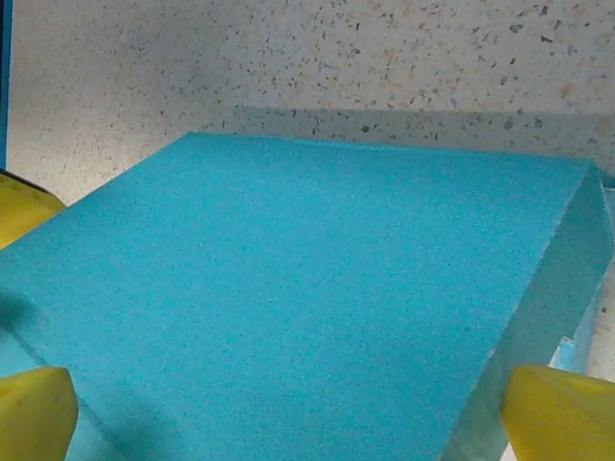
The camera sees the point at (328, 71) at a depth of 23 centimeters.
Seen from the camera, the point at (251, 184) lies at a depth of 18 centimeters.
The point at (394, 359) appears at a camera distance of 10 centimeters.
Between the point at (95, 83) and the point at (6, 121), the greater distance from the camera belongs to the point at (6, 121).
